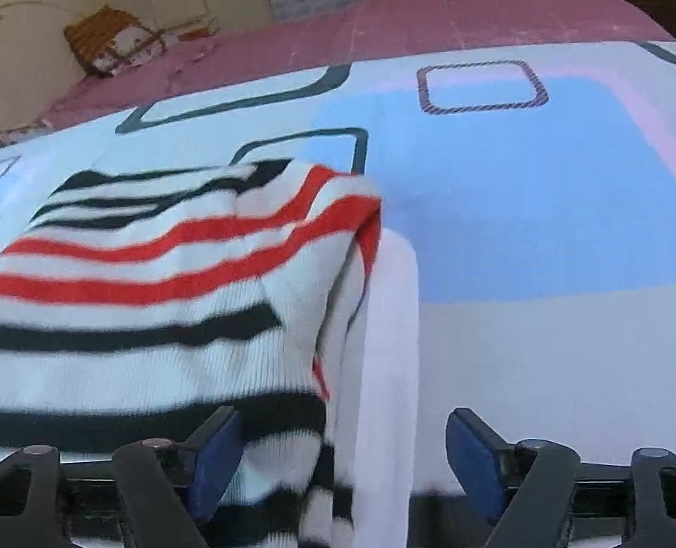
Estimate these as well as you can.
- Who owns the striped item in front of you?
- I can't tell from the photo who owns it.
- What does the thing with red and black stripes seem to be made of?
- It seems to be made of knitted fabric.
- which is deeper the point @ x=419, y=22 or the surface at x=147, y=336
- The point @ x=419, y=22.
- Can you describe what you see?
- I see a white knitted garment with red and black stripes lying on a light sheet patterned with blue, grey and pink shapes, with a pinkish-red surface and a brown patterned item behind it and dark gripper jaws in front.
